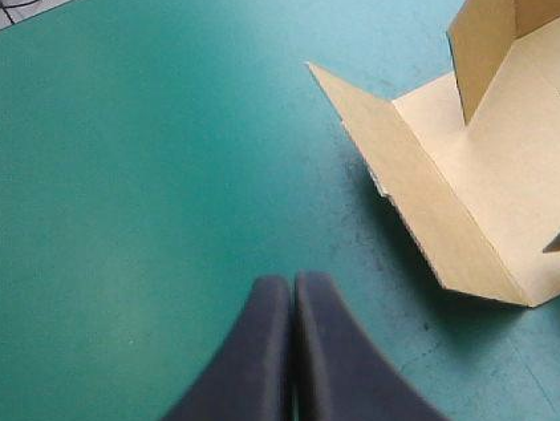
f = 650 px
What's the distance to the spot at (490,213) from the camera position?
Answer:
Depth: 16.8 in.
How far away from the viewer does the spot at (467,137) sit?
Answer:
That's 18.1 in.
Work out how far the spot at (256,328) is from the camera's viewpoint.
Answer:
It's about 3.8 in away.
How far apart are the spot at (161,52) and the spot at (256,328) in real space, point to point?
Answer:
I'd say 20.7 in.
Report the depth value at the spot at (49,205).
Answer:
Close to 20.9 in.
